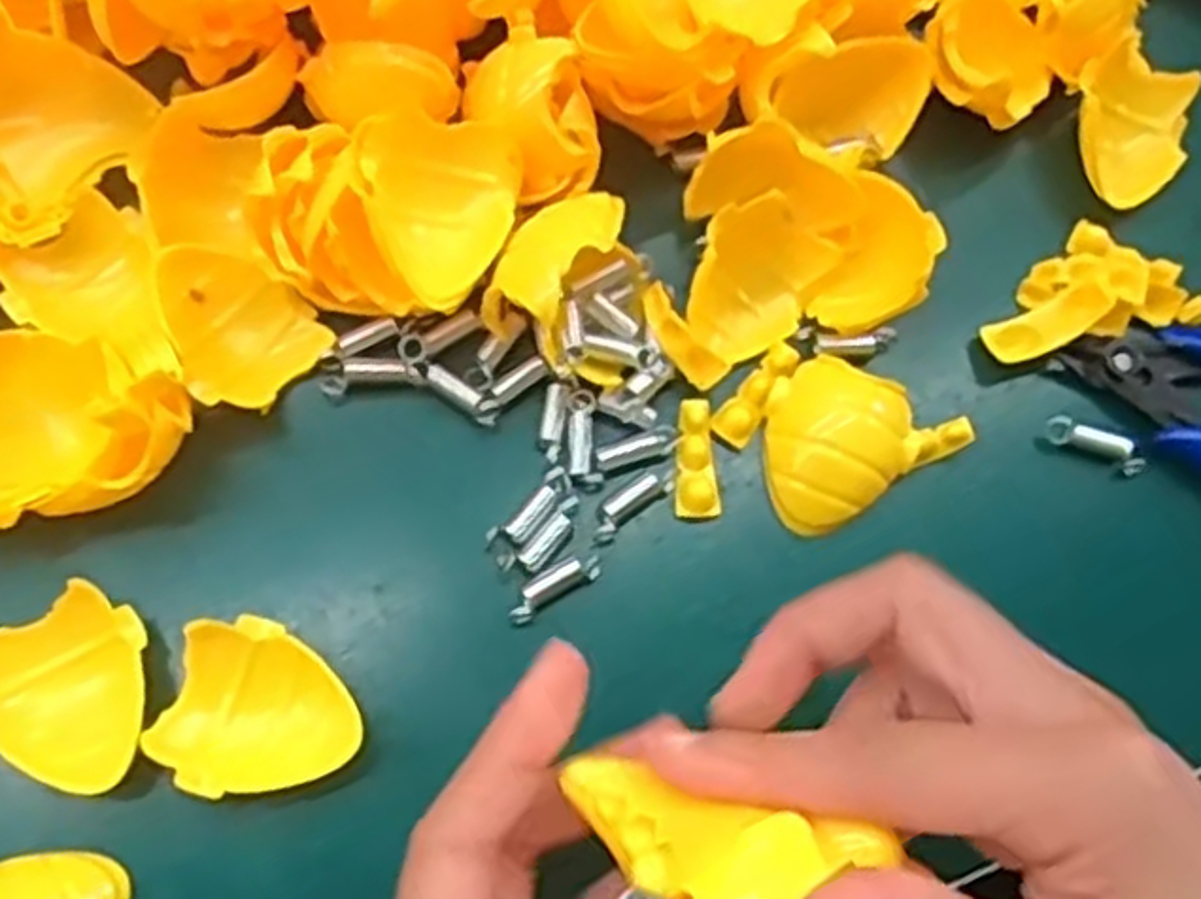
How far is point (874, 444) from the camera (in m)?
0.300
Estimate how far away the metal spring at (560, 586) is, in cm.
29.2
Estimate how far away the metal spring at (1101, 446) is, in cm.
31.3
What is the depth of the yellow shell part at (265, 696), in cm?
27.2
